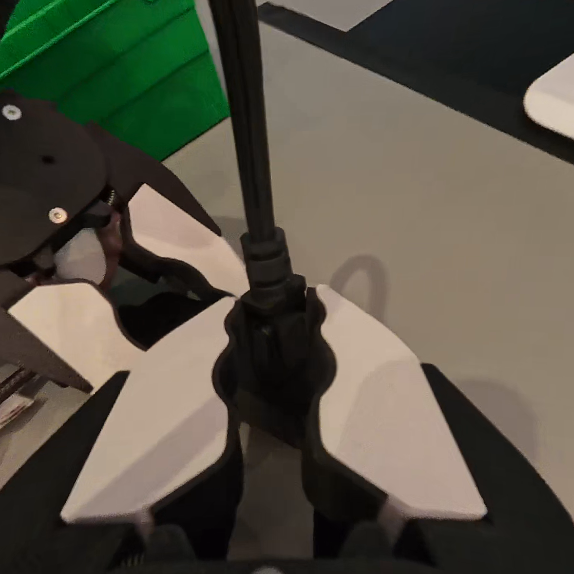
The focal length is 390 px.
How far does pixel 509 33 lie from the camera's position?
279 mm

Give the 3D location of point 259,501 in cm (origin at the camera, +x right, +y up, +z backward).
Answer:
(-1.2, -9.0, -15.6)

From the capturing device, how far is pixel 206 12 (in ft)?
1.529

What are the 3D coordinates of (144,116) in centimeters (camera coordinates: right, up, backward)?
(-10.4, 12.2, -29.2)

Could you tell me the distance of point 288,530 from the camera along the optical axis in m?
0.147

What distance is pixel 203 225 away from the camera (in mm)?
180

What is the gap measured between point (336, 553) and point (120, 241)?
164 mm

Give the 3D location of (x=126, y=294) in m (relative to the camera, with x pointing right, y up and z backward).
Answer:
(-0.104, -0.006, -0.250)

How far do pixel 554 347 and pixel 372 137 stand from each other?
0.546 ft

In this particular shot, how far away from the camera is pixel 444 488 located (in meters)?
0.065

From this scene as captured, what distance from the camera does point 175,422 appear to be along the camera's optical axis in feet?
0.253

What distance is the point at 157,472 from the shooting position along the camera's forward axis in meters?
0.066

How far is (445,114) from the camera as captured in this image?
254 millimetres

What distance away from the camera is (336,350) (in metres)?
0.099
